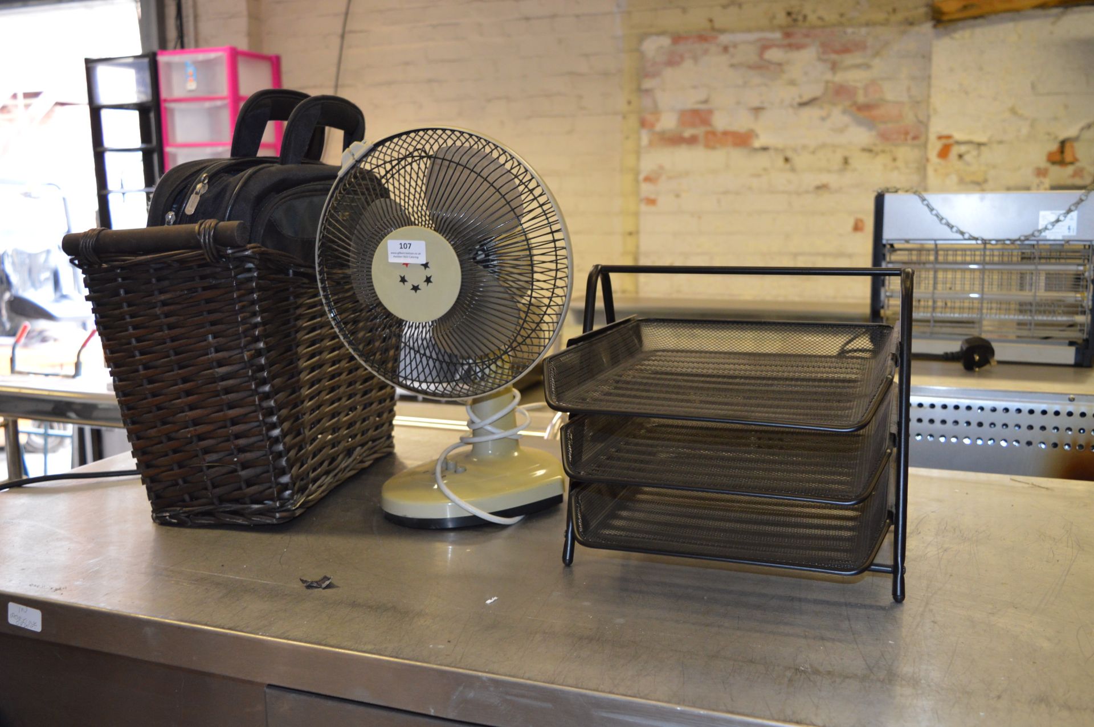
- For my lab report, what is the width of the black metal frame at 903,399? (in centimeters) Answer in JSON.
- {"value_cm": 30.2}
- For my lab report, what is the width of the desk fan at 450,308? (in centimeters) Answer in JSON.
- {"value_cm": 21.7}
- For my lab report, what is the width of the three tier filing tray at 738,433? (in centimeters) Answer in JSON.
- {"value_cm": 31.2}
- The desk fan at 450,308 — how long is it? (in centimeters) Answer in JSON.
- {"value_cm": 36.4}
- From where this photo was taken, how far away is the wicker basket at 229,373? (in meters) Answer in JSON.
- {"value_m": 1.027}
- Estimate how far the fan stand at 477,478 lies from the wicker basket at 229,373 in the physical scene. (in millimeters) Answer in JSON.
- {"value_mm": 252}
